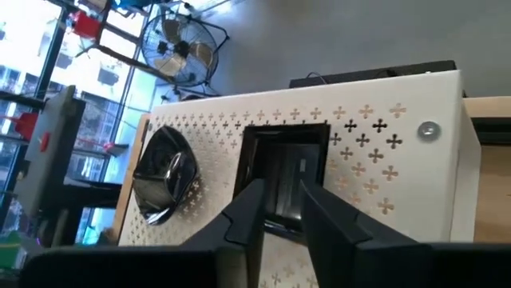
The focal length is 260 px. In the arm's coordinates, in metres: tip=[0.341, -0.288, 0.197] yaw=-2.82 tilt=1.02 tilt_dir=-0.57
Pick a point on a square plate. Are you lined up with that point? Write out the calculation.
Square plate: at (284, 160)
Spot straight below the gripper: (339, 200)
Error right in the image ≈ -0.028 m
Error up in the image ≈ 0.026 m
Image right, in the arm's axes = (cos(yaw), sin(yaw)) = (cos(-2.82), sin(-2.82)) = (-0.949, -0.316)
Image up, in the arm's axes = (-sin(yaw), cos(yaw)) = (0.316, -0.949)
Move = error right × image right + error up × image up = -0.028 × (-0.949, -0.316) + 0.026 × (0.316, -0.949) = (0.035, -0.016) m
Goal = tip + move = (0.341, -0.288) + (0.035, -0.016) = (0.376, -0.304) m
Distance to move = √(0.035² + (-0.016)²) = 0.038 m
Lined up (within 0.02 m)? 0.038 ≥ 0.02, so no
